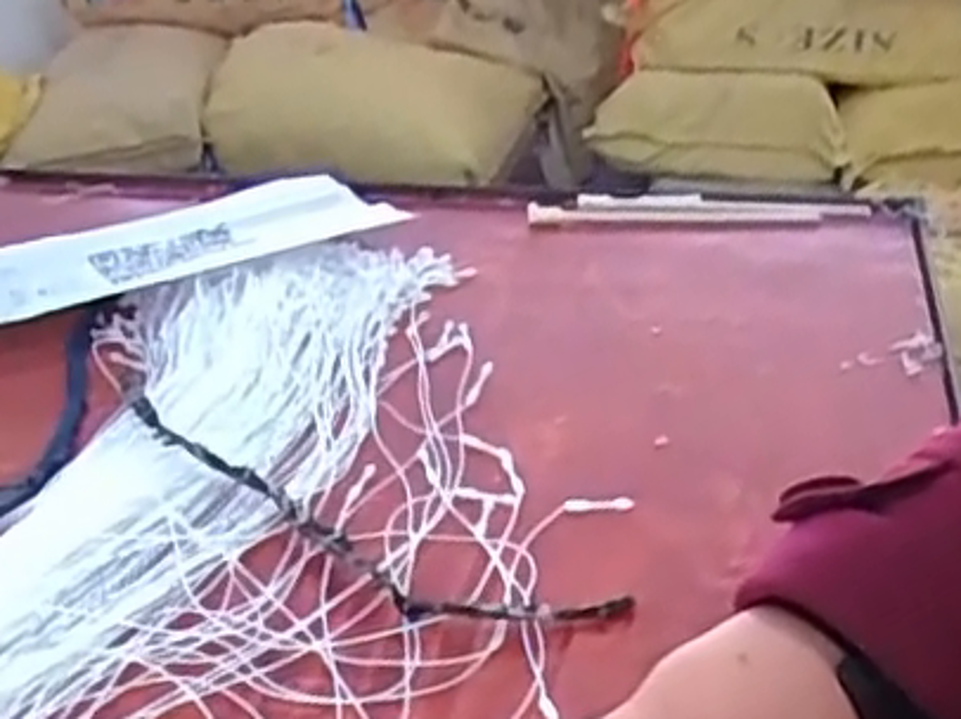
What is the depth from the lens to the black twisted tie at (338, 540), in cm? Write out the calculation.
Edge pixels: (128, 406), (626, 616)
Physical size across the line of sight ~ 24.4 cm
Size in the image = sqrt((626 - 128)**2 + (616 - 406)**2) = 540 px
Focal length ~ 1340 px
Distance from the camera = focal length * physical size / size in the image = 1340 * 24.4 / 540 = 60.5 cm
